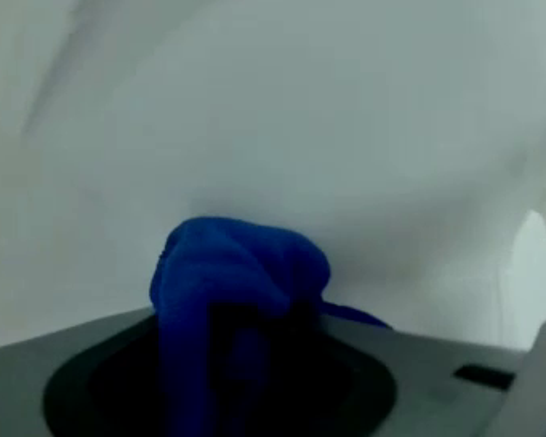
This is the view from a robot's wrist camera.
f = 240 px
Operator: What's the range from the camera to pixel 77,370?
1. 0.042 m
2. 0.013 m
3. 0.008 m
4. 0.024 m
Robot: 1.
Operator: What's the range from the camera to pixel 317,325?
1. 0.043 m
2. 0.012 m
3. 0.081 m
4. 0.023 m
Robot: 3.
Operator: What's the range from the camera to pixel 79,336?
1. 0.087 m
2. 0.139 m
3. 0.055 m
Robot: 3.
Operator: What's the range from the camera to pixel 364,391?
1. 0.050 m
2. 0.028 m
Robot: 1.
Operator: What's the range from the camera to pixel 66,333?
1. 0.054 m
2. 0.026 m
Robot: 1.
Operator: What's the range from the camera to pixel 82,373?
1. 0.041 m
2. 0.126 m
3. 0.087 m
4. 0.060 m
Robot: 1.
